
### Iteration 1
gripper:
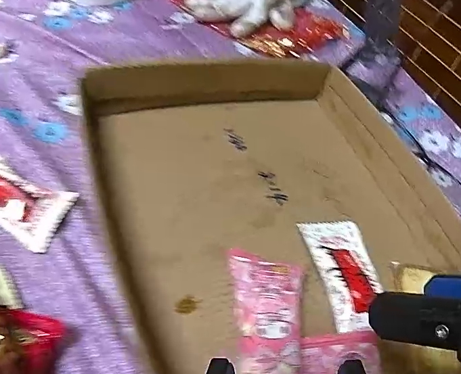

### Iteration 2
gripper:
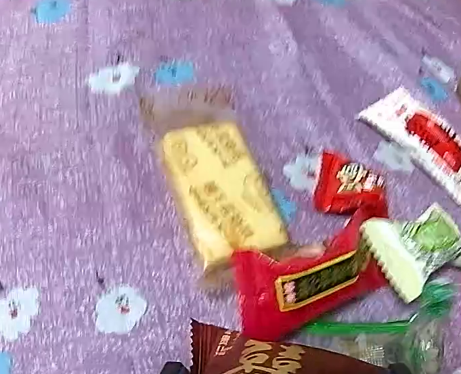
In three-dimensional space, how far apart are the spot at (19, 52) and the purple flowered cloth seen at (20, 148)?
0.076 metres
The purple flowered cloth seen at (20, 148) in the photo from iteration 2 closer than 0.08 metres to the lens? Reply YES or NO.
NO
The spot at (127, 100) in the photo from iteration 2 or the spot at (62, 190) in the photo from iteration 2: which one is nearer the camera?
The spot at (62, 190) in the photo from iteration 2
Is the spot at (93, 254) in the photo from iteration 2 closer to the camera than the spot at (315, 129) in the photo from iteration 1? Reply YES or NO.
YES
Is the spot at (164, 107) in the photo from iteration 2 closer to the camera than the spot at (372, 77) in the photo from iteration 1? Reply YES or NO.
YES
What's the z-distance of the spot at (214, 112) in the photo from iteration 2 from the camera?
0.189 metres
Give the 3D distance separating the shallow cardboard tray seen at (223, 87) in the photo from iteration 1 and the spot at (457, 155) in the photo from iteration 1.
0.218 metres
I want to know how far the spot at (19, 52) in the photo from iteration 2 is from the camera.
0.210 metres
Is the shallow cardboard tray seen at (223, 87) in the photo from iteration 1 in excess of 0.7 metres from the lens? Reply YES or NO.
NO
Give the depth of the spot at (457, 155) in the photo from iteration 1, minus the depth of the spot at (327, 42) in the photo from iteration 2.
0.093 metres
